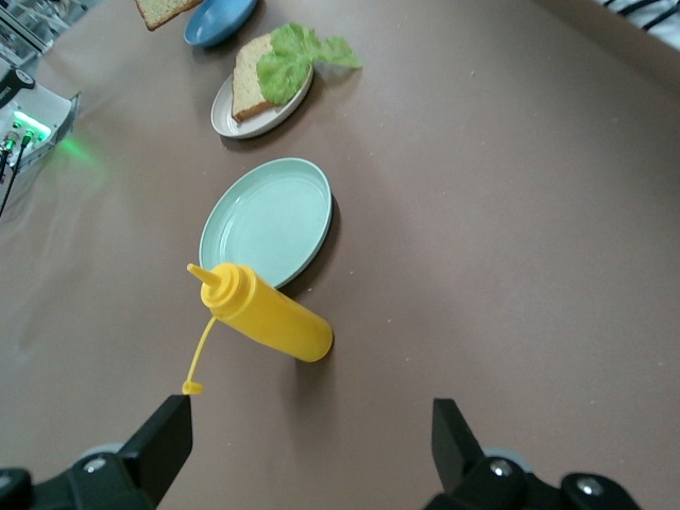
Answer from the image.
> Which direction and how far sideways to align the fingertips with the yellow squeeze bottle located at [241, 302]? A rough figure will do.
6 cm left.
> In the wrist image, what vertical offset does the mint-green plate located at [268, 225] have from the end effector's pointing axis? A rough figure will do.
6 cm up.
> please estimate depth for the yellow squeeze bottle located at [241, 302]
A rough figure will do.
About 31 cm.
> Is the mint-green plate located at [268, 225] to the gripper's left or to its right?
Left.
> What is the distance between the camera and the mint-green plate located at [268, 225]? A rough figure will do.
About 54 cm.
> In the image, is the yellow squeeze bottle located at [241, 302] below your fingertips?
No.
